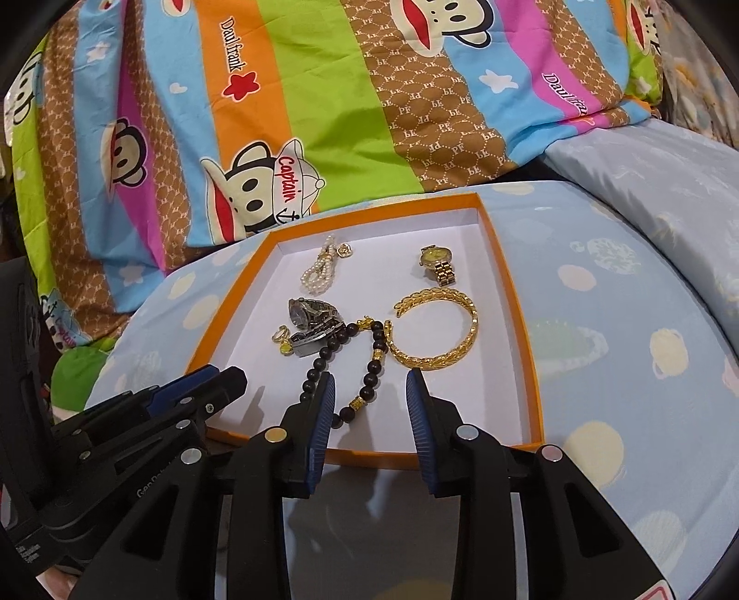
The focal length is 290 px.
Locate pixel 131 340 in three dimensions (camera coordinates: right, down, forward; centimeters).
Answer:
(-32.5, 4.1, 28.5)

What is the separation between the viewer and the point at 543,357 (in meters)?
0.135

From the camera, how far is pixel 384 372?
0.526 feet

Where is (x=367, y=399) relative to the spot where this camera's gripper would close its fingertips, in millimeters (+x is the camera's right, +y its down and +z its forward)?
(-3, 11, 18)

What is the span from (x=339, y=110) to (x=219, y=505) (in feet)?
1.528

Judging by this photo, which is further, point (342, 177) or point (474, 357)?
point (342, 177)

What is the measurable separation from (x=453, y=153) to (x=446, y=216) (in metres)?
0.159

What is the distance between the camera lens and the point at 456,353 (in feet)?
0.495

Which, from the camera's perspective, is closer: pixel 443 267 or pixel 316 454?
pixel 316 454

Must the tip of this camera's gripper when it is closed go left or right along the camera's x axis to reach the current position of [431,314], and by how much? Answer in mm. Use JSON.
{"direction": "right", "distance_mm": 38}

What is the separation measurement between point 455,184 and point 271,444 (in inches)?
15.32

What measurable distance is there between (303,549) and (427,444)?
3.48 inches

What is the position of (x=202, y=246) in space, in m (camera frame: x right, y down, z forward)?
(-0.304, -0.116, 0.441)

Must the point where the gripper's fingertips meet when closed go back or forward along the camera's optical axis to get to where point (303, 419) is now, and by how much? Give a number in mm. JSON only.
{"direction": "back", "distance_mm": 41}

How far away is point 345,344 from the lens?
0.184 m

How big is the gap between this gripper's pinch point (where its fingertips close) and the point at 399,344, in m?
0.048

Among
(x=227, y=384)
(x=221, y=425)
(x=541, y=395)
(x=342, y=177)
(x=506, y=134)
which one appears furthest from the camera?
(x=342, y=177)

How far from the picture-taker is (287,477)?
65 mm

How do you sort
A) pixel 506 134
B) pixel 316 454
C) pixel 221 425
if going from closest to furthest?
pixel 316 454, pixel 221 425, pixel 506 134

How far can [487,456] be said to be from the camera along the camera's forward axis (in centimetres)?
6.5

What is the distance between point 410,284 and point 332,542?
0.565 ft

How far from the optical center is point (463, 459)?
0.069 m

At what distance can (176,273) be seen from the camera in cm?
38.6

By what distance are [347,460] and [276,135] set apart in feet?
1.514

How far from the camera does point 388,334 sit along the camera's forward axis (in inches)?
6.94

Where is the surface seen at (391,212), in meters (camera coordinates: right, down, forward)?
(0.019, -0.091, 0.253)

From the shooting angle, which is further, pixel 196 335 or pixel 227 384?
pixel 196 335
